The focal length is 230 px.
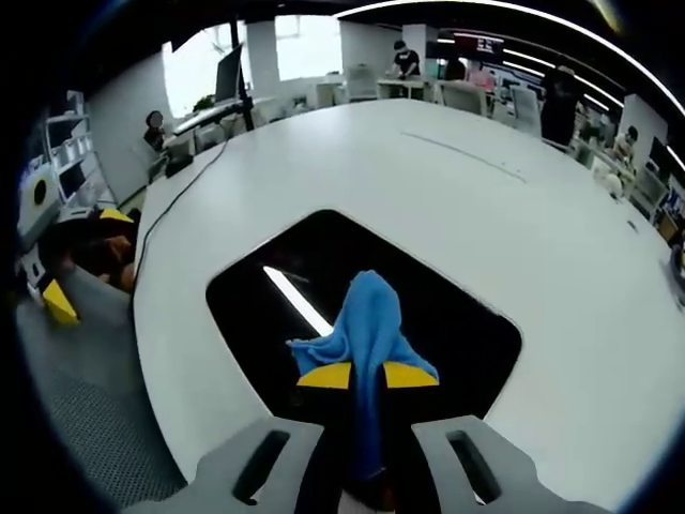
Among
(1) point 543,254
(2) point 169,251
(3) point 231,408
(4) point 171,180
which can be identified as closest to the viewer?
(3) point 231,408

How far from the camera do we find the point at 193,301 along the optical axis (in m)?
0.162

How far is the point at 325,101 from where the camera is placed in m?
3.460

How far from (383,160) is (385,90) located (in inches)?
134.10

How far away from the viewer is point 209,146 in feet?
8.115

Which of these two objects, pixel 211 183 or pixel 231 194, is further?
pixel 211 183

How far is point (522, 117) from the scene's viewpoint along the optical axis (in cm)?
107.7

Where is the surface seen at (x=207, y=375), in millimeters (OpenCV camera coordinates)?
(-105, 80, 120)

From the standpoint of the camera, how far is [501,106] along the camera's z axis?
61.71 inches

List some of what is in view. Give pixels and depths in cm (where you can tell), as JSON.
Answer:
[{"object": "dark mirror", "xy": [320, 285]}, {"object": "large white table", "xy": [451, 203], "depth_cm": 23.9}]

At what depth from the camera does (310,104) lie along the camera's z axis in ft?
11.959

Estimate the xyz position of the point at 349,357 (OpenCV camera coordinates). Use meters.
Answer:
(-0.003, 0.047, 0.106)

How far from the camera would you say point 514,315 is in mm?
141

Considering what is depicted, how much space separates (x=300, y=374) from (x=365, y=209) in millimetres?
173

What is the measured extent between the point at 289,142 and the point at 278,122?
0.306 m

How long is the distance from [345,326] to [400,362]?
35 mm

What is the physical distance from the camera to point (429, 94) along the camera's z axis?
9.338 ft

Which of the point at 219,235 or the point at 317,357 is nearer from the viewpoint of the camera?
the point at 317,357
